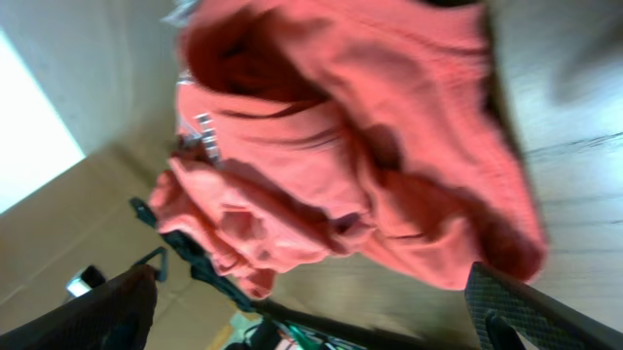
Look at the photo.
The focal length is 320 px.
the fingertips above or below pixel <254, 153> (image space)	below
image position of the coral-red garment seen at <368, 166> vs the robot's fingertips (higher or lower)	higher
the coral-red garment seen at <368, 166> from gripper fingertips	2.7 inches
